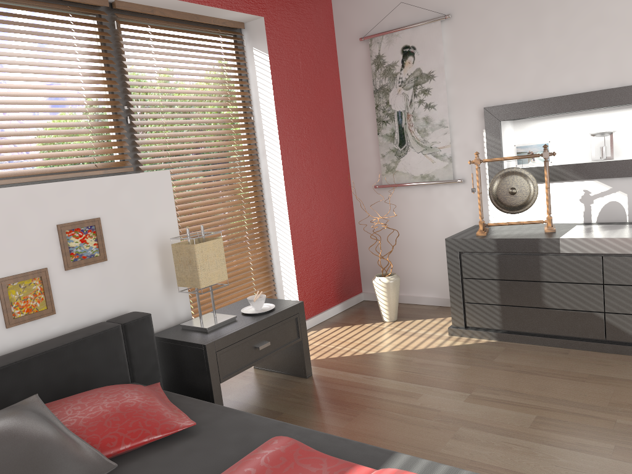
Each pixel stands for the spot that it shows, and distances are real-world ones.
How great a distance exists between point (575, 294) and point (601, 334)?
0.24m

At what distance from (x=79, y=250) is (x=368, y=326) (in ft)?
6.59

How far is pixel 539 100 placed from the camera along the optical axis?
335 centimetres

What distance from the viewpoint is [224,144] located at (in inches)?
136

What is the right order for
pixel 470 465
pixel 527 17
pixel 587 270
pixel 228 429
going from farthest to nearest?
pixel 527 17 > pixel 587 270 > pixel 470 465 > pixel 228 429

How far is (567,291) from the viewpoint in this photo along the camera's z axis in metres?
2.93

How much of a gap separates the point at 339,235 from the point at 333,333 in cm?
83

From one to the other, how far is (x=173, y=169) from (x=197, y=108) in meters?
0.43

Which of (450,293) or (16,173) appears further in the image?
(450,293)

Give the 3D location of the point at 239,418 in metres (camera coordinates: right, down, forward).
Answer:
(-0.27, 0.64, 1.91)

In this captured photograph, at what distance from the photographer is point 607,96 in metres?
3.13

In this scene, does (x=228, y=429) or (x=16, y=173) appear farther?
(x=16, y=173)

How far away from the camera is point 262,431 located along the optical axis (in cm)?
181

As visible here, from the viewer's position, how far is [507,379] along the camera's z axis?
2.68m

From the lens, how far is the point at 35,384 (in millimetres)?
2069

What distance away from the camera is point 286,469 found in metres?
1.50

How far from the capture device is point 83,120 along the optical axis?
279 centimetres

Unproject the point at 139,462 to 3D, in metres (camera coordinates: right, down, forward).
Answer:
(-0.55, 0.70, 1.70)

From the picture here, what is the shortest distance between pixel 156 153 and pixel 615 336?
8.67ft

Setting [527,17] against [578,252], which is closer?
[578,252]

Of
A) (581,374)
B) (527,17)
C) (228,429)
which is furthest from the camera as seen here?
(527,17)

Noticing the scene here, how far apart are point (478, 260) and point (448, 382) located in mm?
808

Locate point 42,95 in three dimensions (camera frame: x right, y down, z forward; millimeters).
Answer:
(-1277, -658, 2554)
